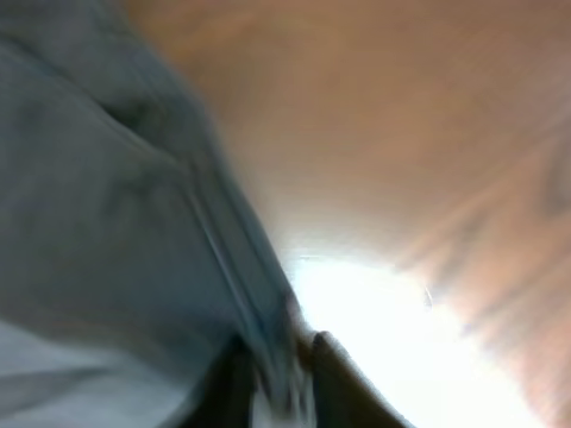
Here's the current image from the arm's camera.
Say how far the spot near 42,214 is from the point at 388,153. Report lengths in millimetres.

Roughly 192 mm in a straight line.

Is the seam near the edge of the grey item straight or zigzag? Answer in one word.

Straight

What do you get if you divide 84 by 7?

Dividing 84 by 7 gives 12.

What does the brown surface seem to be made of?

Wood, or something wood-like

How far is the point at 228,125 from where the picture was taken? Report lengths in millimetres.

Roughly 212 mm.

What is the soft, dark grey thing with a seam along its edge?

A piece of cloth or clothing

